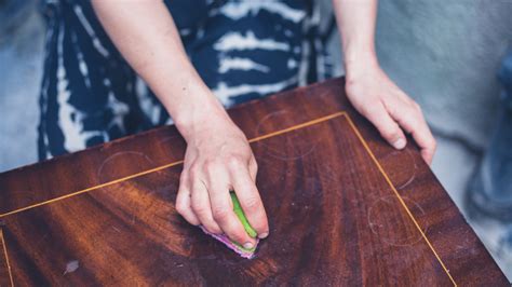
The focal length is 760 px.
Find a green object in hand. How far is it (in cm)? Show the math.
Location: (242, 216)
Edges: (230, 192), (254, 237)
Apparent span = √((254 − 230)² + (237 − 192)²) = 51 px
Real span ≈ 6.0 cm
Depth = focal length × real span / apparent span = 760 × 6.0 / 51 = 89.4 cm
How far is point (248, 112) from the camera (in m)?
1.049
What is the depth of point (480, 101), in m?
1.226
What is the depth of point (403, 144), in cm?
98.9
